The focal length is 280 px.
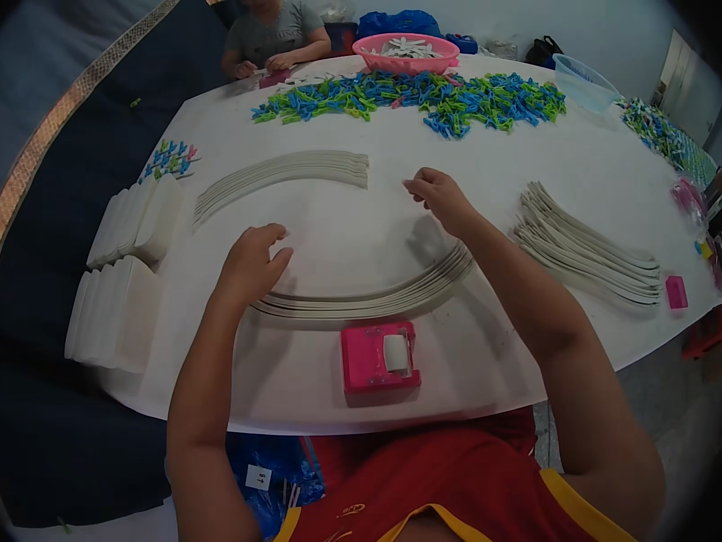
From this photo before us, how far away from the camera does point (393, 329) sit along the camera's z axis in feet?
1.297

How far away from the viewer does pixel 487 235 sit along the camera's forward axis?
36.9 centimetres

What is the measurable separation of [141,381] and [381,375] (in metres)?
0.489

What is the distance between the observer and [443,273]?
0.444 metres

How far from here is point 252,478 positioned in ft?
2.319

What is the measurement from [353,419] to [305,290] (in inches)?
8.82

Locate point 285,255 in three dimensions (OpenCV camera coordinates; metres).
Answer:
(-0.113, -0.023, 0.402)

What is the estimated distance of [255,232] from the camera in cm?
38.8

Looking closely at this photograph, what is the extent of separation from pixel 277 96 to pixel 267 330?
2.287ft

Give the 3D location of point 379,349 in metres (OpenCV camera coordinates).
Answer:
(0.027, 0.111, 0.381)

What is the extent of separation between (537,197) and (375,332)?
0.446 meters

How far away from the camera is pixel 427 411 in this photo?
0.374 m

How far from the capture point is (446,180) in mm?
405

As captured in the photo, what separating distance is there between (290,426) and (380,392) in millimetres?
155

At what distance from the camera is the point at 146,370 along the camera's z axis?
41.4 centimetres

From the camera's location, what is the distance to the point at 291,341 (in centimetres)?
42.2

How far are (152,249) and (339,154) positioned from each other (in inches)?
18.74

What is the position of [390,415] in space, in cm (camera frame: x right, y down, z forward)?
(4.8, 21.6, 37.6)
